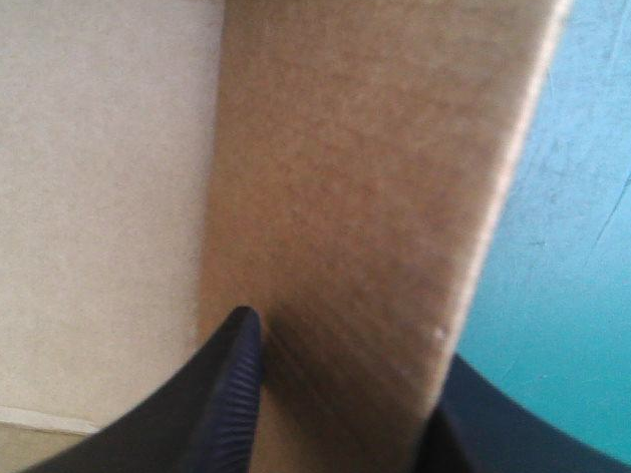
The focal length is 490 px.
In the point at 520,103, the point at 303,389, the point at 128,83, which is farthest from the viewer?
the point at 128,83

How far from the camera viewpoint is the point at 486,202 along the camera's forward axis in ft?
0.22

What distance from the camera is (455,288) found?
0.07 metres

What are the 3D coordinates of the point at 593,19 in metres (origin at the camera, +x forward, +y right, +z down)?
(0.164, 0.093, -0.073)

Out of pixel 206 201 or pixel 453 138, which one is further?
pixel 206 201

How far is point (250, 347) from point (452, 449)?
4.7 cm

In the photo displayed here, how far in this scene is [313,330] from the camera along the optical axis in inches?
4.14

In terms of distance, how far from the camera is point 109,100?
6.64 inches

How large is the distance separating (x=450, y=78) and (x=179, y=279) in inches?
5.59

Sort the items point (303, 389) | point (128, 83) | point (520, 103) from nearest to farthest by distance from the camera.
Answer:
point (520, 103) → point (303, 389) → point (128, 83)

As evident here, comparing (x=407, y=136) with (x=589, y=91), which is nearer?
(x=407, y=136)

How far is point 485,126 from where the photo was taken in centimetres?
6.6

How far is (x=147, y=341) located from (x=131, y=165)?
0.224 ft

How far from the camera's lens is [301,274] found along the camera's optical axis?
10.9 cm

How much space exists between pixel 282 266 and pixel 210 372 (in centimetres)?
3.5

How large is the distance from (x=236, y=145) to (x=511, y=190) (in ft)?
0.33

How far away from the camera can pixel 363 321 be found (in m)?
0.09

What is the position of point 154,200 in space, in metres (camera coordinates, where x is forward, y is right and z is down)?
(0.179, -0.058, -0.013)

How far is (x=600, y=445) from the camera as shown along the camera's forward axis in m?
0.21

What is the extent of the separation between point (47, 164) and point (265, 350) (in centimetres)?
10.9

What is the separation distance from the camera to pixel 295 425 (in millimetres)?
114

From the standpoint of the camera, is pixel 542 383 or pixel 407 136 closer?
pixel 407 136

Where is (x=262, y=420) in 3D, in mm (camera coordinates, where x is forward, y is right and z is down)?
(132, -14, 48)
